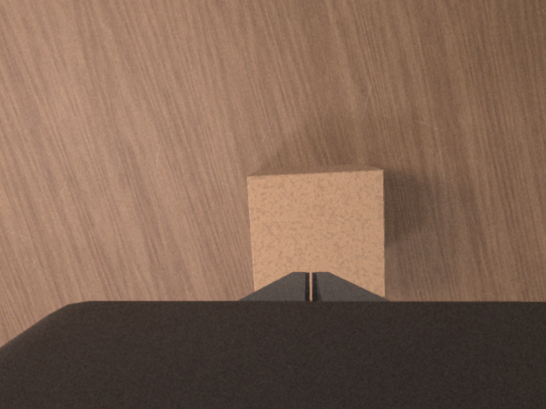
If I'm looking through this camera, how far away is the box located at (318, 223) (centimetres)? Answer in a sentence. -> The distance from the camera to the box located at (318, 223) is 24.6 centimetres.
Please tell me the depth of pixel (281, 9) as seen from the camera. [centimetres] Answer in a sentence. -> Looking through the camera, pixel (281, 9) is about 30.6 centimetres away.
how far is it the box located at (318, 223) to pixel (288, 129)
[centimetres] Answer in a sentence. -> The 3D distance between the box located at (318, 223) and pixel (288, 129) comes to 10.6 centimetres.
